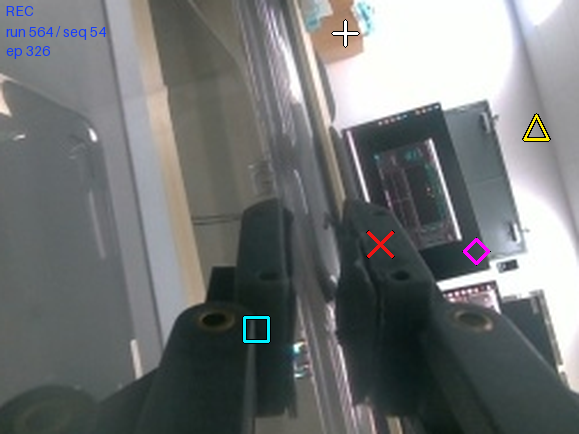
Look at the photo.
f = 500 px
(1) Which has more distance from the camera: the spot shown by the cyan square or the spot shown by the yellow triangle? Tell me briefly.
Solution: The more distant is the spot shown by the yellow triangle.
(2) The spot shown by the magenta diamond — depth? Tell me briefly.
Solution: It's 1.691 m away.
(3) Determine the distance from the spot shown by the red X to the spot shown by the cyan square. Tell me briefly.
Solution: I'd say 0.027 m.
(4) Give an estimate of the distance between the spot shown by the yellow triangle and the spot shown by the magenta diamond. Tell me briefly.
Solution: Close to 2.720 m.
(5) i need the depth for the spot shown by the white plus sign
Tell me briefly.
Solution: The depth is 4.019 m.
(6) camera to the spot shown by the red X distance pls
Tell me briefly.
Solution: 0.088 m from the camera.
